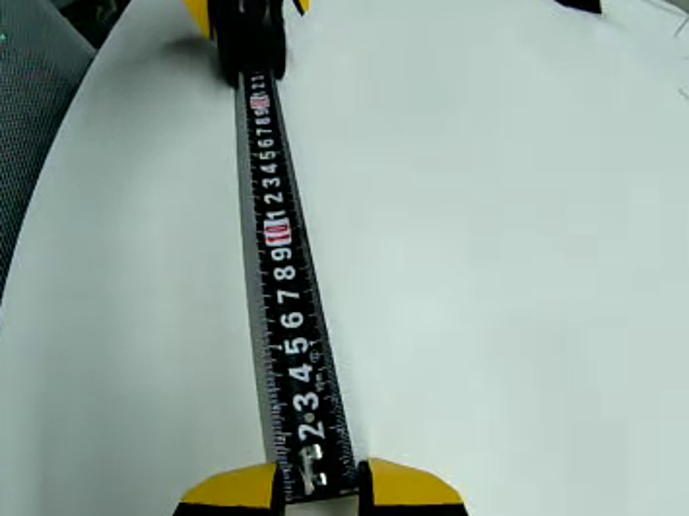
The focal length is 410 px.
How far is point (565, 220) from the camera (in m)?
0.172
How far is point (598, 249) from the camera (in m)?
0.163
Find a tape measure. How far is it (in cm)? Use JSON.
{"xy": [299, 385], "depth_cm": 13.3}
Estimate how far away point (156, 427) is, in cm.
13.1
